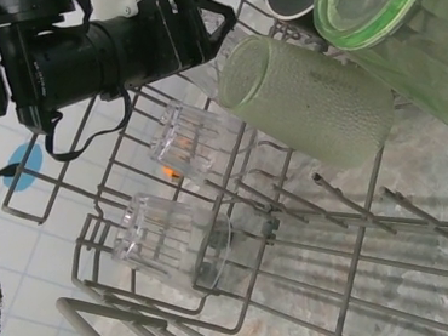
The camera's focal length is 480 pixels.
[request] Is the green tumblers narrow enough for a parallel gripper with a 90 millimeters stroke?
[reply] Yes.
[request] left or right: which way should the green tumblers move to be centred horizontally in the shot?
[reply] left
